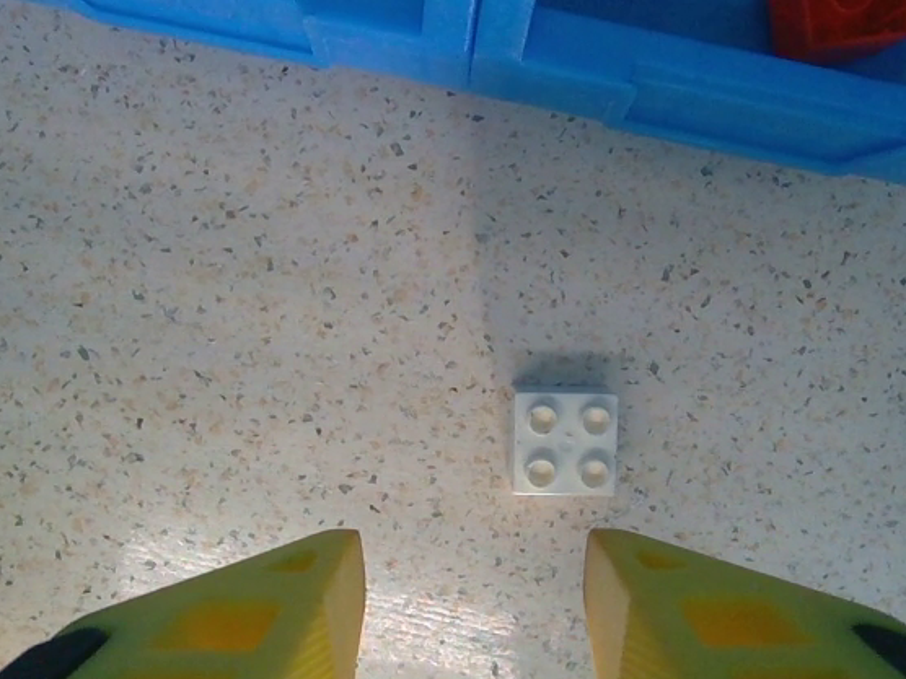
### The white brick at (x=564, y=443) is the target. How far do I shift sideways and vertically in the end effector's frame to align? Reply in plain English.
The sideways and vertical offset from the gripper's axis to the white brick at (x=564, y=443) is 2.8 centimeters right and 4.6 centimeters down.

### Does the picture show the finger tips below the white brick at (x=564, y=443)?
Yes.

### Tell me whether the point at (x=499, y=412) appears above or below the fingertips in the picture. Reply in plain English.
The point at (x=499, y=412) appears above the fingertips in the picture.

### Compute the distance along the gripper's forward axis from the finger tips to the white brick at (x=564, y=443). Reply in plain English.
The gripper's remaining advance to be level with the white brick at (x=564, y=443) is 9.0 centimeters.

